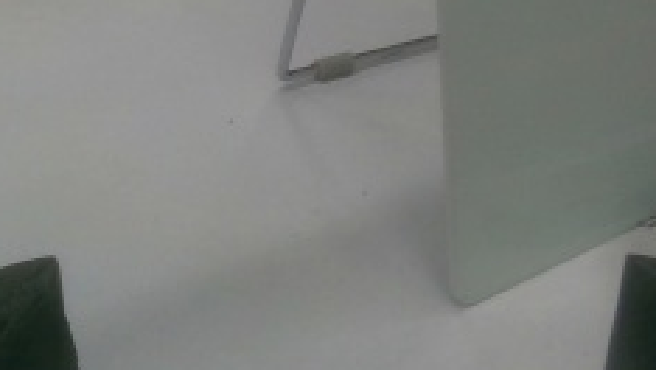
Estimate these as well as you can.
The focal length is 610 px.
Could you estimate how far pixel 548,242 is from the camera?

0.206 metres.

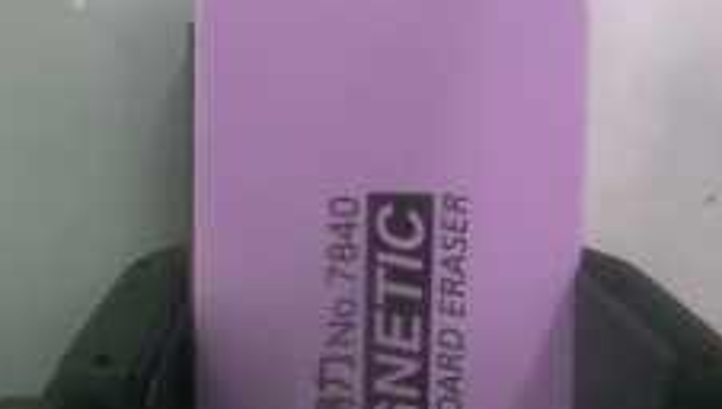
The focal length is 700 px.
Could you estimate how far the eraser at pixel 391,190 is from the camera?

0.087 metres.

